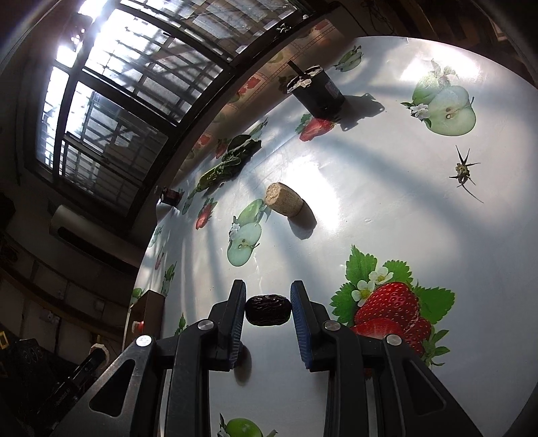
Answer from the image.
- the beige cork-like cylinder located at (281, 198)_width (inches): 1
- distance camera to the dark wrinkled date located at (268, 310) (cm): 11
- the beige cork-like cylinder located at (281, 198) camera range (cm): 18
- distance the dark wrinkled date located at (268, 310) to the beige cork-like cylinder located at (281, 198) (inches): 4
